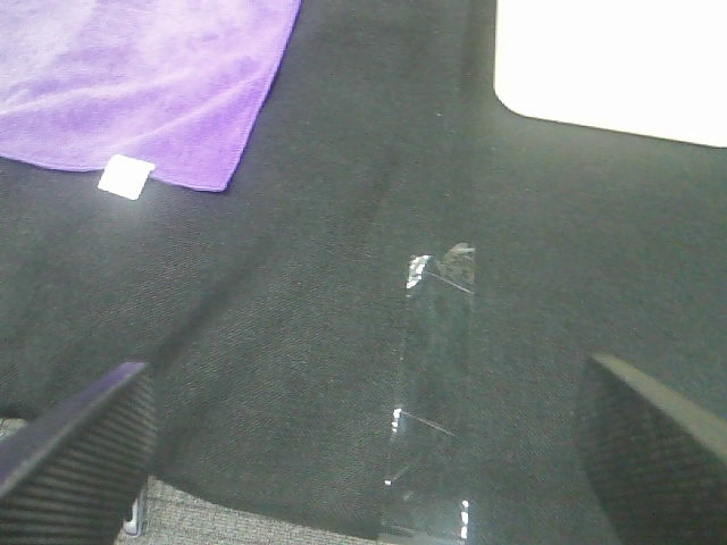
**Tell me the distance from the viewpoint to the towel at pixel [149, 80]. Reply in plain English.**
The image puts the towel at pixel [149, 80] at a depth of 18.2 inches.

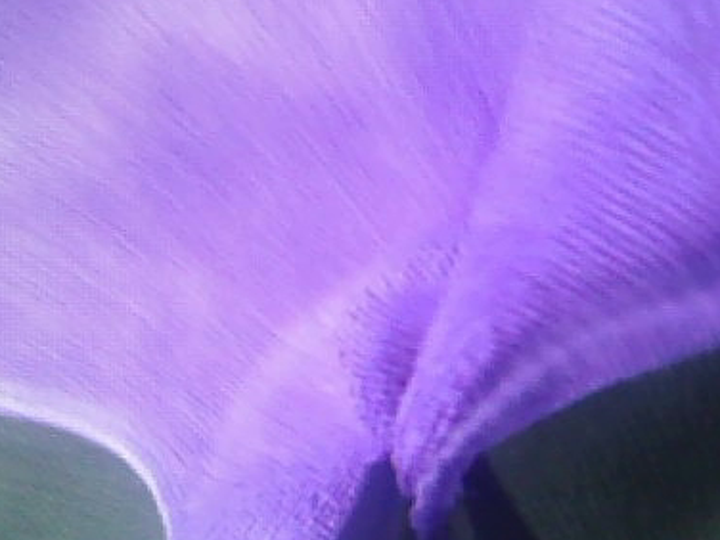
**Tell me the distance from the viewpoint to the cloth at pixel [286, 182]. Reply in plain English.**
The image puts the cloth at pixel [286, 182] at a depth of 5.6 inches.

